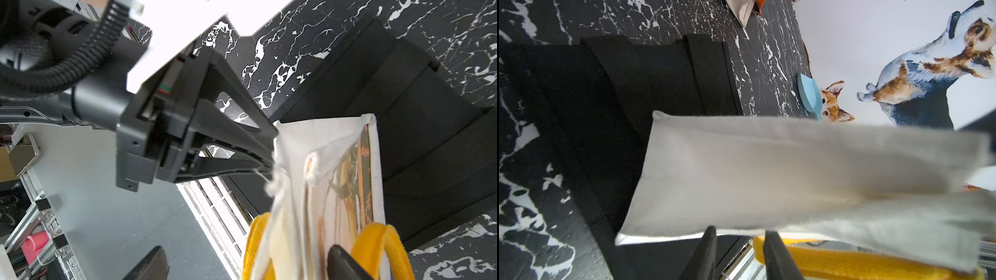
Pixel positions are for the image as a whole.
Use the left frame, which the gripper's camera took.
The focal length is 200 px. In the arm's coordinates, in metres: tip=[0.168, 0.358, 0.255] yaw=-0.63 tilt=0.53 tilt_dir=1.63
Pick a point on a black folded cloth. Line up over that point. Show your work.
Black folded cloth: pixel (423, 151)
Where the gripper would land: (302, 165)
Error right in the picture: about 0.149 m
Error up in the picture: about 0.030 m
Picture right, in the arm's axes = (cos(yaw), sin(yaw)) = (cos(-0.63), sin(-0.63)) = (0.808, -0.589)
Picture up, in the arm's axes = (-sin(yaw), cos(yaw)) = (0.589, 0.808)
Move = error right * picture right + error up * picture up = 0.149 * (0.808, -0.589) + 0.030 * (0.589, 0.808) = (0.138, -0.064) m
New position = tip + move = (0.168, 0.358) + (0.138, -0.064) = (0.306, 0.294) m
Length of the move = sqrt(0.138^2 + (-0.064)^2) = 0.152 m
Lined up before the move (within 0.02 m)? 0.152 >= 0.02, so no
